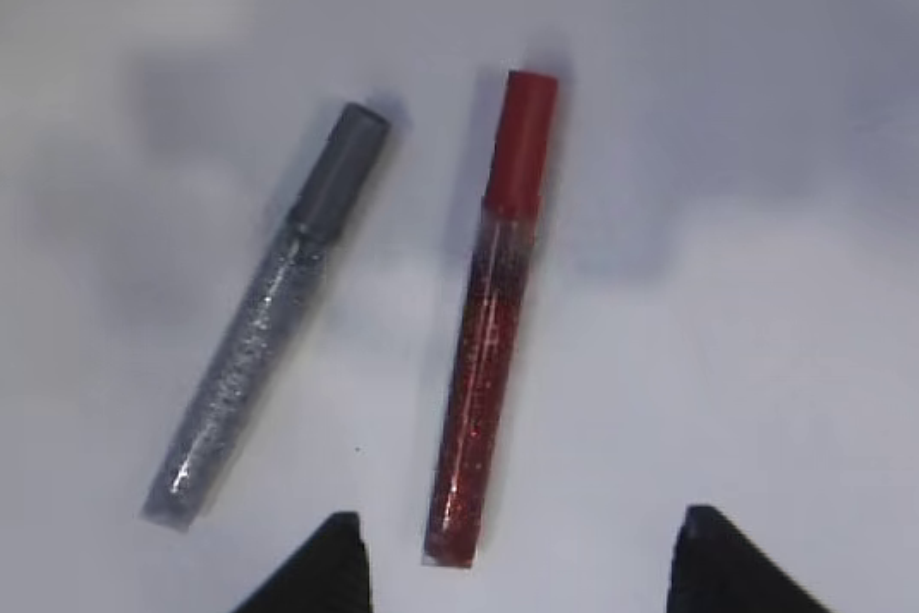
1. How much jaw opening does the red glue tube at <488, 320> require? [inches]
Close to 0.6 in.
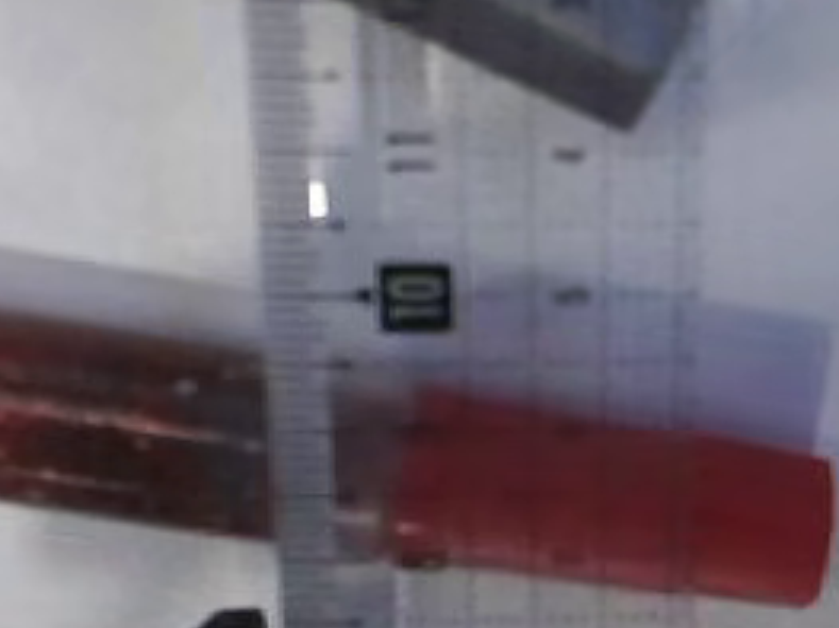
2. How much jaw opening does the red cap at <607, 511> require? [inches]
Close to 0.5 in.
